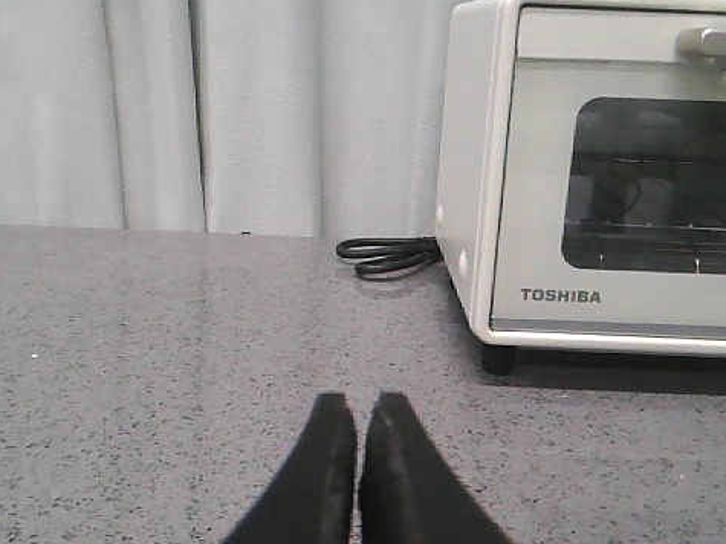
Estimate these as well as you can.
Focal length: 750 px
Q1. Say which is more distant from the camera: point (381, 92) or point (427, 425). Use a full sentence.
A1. Between point (381, 92) and point (427, 425), the more distant from the lens is point (381, 92).

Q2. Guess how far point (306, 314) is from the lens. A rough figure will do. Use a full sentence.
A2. Relative to the camera, point (306, 314) sits at a depth of 0.51 meters.

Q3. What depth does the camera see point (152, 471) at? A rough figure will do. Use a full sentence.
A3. From the viewpoint of this photo, point (152, 471) is 0.33 meters away.

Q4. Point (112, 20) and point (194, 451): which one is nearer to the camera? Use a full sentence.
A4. Comparing point (112, 20) with point (194, 451), the nearer to the camera is point (194, 451).

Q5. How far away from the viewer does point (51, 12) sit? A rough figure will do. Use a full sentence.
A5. As far as I can tell, point (51, 12) is 0.63 meters from the camera.

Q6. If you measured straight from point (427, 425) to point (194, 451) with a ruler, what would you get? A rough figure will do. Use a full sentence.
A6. Taking depth into account, point (427, 425) and point (194, 451) are 0.11 meters apart.

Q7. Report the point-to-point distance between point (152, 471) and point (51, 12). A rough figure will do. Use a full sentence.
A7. Measured in 3D, the distance from point (152, 471) to point (51, 12) is 0.47 meters.

